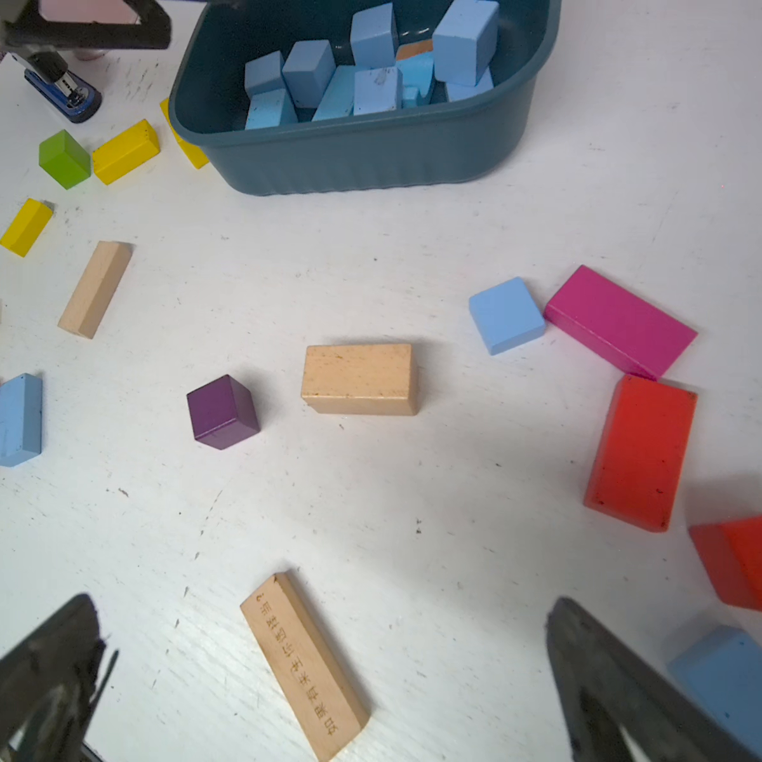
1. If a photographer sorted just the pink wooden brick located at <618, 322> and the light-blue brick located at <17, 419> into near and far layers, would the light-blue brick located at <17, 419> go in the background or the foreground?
The background
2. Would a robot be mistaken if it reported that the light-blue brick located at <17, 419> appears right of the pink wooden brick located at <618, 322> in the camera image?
Yes
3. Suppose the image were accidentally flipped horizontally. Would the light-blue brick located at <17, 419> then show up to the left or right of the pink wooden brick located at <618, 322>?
Right
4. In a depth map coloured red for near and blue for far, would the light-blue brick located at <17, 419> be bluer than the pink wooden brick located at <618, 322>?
Yes
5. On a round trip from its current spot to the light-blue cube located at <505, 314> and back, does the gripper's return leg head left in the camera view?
Yes
